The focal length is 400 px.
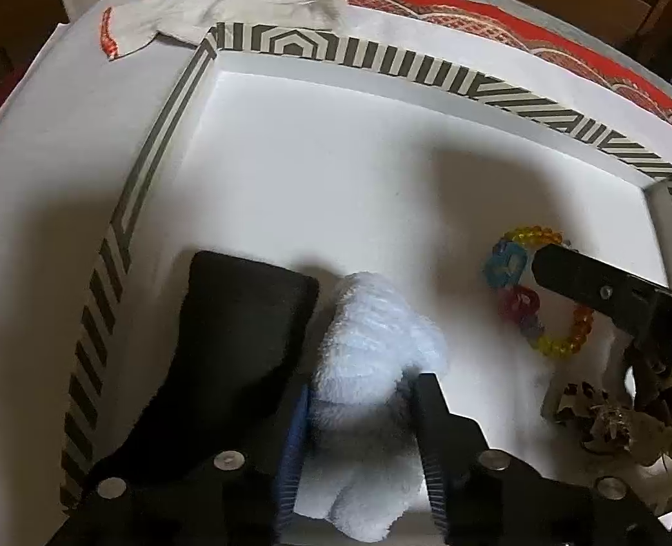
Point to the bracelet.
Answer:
[558,345]

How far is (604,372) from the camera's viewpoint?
17.2 centimetres

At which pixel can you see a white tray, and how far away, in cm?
(429,75), 19.4 cm

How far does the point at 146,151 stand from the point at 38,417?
12.0 cm

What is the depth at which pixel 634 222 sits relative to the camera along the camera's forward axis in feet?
0.720

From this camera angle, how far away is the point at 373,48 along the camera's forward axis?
0.183 meters

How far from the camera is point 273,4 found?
232mm

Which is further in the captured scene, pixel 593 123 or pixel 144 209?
pixel 593 123

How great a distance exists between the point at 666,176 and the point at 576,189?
9.6 cm

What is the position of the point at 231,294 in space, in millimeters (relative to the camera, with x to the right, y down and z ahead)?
(-34, 7, 126)

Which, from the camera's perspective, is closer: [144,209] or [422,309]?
[144,209]

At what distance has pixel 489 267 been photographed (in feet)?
0.585

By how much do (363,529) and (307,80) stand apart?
8.47 inches

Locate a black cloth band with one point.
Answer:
[235,341]

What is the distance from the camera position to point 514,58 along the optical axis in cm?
27.1

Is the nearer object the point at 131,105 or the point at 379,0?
the point at 131,105

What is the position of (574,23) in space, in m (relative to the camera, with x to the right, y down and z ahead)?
(0.486, -0.532, 0.595)

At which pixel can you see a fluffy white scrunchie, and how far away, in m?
(370,328), 0.117 m

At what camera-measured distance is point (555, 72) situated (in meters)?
0.279

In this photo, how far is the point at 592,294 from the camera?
0.125 meters

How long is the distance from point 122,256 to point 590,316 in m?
0.219
